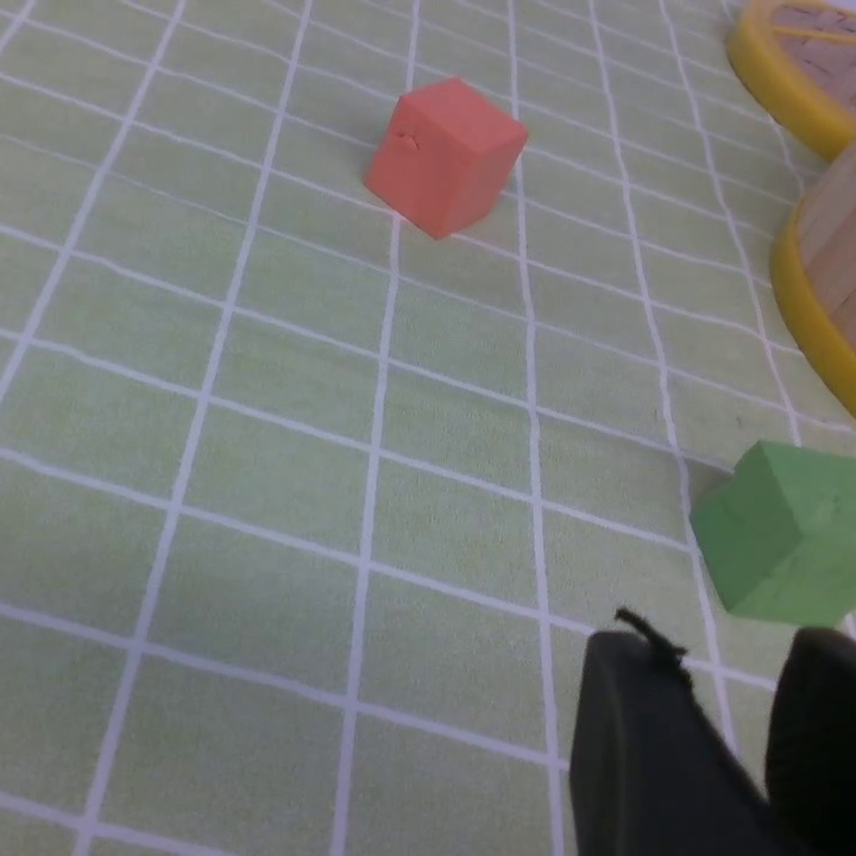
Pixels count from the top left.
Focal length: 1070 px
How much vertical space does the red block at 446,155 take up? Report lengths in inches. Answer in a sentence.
It's 1.4 inches tall.
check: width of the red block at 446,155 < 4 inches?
Yes.
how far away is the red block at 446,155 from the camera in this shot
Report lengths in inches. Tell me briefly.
Depth: 13.8 inches.
